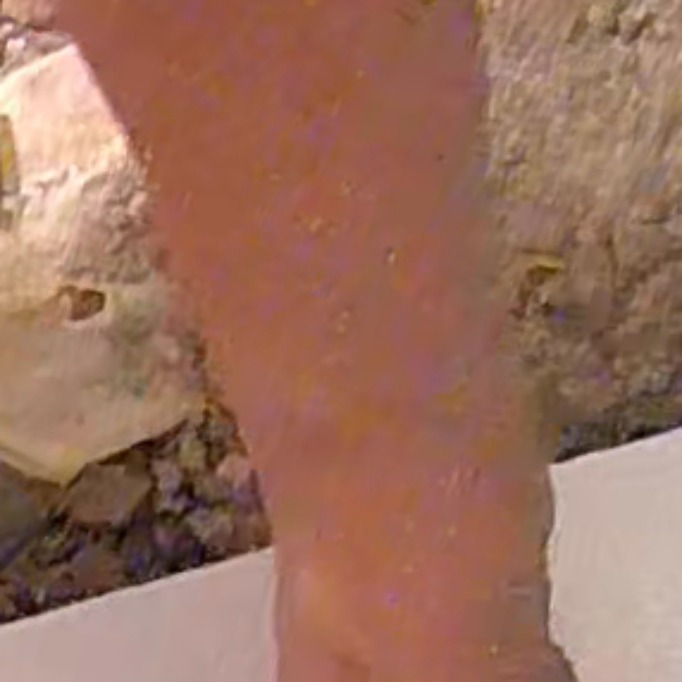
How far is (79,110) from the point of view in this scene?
44.5cm

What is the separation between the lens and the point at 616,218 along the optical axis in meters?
0.437

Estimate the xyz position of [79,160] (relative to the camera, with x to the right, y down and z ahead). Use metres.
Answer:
(-0.075, -0.052, 0.441)

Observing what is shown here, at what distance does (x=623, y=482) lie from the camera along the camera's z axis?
37.0 centimetres

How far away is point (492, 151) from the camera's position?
1.438 ft

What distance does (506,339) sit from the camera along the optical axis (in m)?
0.420

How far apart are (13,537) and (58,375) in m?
0.045

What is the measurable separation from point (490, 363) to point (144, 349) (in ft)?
0.304

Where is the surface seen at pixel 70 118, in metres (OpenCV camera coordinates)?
(-0.078, -0.065, 0.445)

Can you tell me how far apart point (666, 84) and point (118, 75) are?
161mm

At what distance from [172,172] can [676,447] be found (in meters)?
0.158

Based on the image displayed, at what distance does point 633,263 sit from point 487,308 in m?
0.044

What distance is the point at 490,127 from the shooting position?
1.446ft

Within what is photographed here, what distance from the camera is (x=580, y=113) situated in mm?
448

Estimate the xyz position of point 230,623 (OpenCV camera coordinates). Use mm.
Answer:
(-25, 63, 349)

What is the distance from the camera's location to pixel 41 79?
44.7 centimetres

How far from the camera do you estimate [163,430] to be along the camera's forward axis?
16.15 inches
